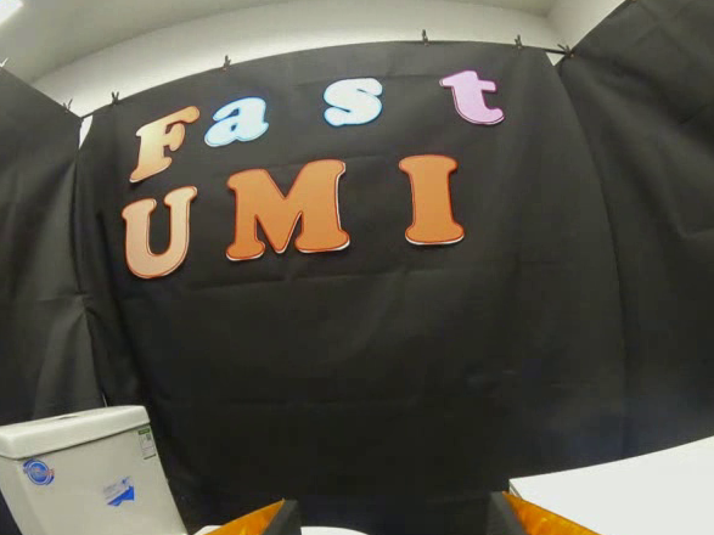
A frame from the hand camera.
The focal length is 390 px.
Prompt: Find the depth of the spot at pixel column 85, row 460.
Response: It's 0.483 metres away.

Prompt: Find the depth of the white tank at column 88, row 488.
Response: It's 0.454 metres away.

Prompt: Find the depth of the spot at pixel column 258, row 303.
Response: It's 1.299 metres away.

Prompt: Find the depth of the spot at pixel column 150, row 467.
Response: It's 0.663 metres away.

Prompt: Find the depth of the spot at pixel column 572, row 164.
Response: It's 1.192 metres away.

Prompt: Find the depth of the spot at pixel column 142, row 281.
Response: It's 1.387 metres away.

